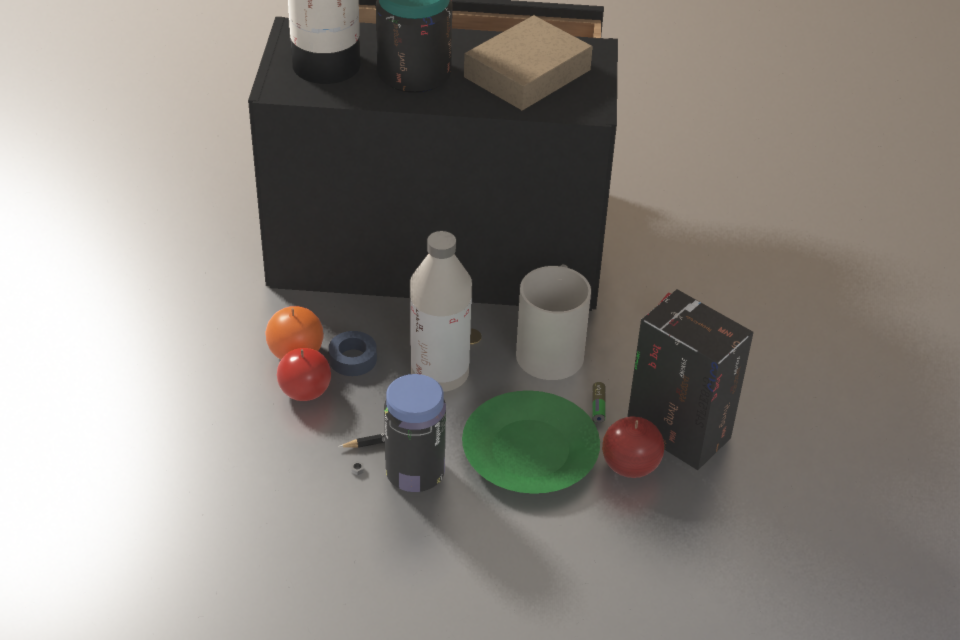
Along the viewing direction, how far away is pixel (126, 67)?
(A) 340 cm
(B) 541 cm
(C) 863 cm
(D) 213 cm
D
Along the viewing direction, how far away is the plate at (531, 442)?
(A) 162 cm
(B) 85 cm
A
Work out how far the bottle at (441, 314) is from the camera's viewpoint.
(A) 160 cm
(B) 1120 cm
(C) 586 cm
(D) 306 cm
A
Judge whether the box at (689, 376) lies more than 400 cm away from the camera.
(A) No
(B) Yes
A
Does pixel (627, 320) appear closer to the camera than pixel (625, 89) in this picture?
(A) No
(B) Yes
B
